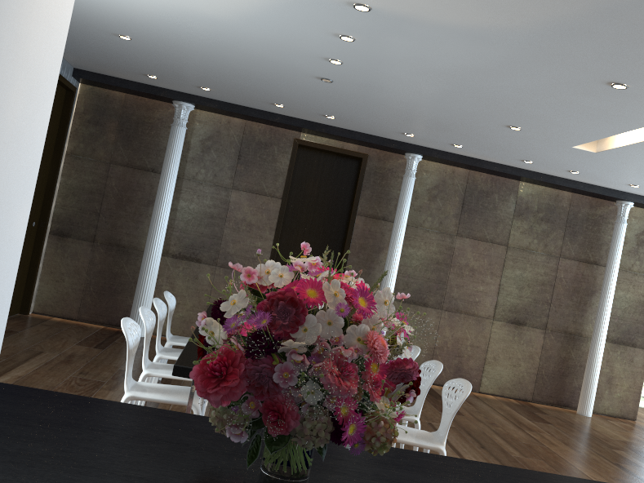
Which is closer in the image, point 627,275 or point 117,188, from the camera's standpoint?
point 117,188

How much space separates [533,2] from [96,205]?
663 centimetres

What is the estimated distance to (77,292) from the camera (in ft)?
29.9

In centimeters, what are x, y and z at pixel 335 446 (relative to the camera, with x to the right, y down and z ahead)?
(4, 58, 203)

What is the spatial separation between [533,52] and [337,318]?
143 inches

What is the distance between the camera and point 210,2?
503 centimetres

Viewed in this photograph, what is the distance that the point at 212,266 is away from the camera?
30.3 ft

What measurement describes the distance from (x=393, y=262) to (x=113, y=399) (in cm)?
438

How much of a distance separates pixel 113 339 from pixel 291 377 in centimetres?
726

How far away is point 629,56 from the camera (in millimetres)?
4341

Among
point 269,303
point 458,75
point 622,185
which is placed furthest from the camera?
point 622,185

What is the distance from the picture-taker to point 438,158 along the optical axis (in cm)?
913

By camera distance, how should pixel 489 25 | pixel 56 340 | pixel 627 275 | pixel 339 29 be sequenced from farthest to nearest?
pixel 627 275 → pixel 56 340 → pixel 339 29 → pixel 489 25

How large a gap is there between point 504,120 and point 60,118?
5312mm

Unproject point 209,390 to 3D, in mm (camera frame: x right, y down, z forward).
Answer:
(-233, 309, 1513)

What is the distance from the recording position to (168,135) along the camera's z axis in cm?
919

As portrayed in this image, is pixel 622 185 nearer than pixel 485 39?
No

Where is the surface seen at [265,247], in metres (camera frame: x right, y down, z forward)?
(-0.72, 0.08, 9.32)

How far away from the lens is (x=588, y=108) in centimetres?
571

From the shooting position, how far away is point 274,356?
1.52 m

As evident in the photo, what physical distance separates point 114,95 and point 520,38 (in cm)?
606

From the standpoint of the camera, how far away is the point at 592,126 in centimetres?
623

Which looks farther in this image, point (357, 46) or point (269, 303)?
point (357, 46)
